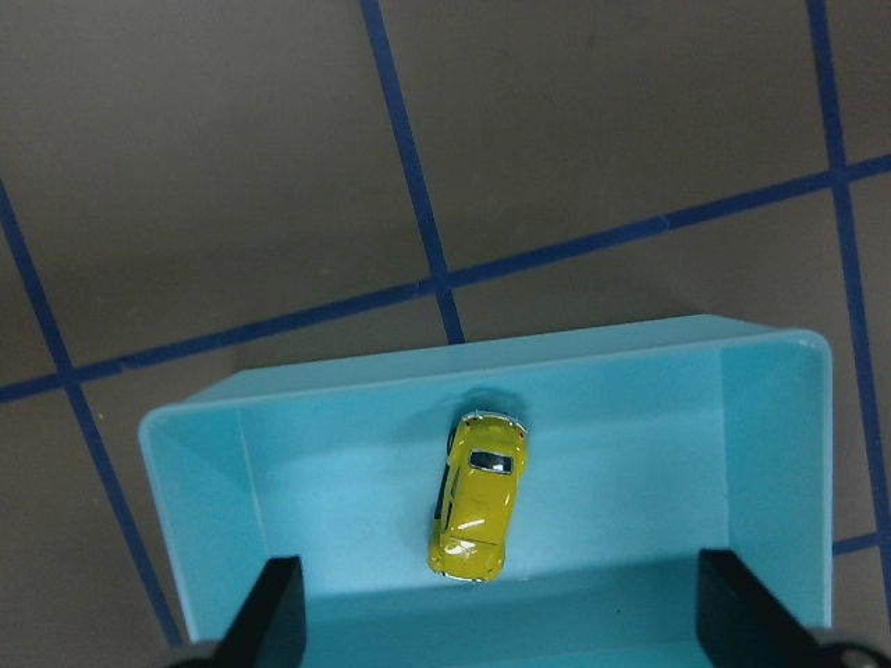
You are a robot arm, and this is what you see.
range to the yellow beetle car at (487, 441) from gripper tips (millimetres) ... 204
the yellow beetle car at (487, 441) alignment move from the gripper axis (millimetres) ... right: 9, down: 21
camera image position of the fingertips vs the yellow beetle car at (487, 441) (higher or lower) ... lower
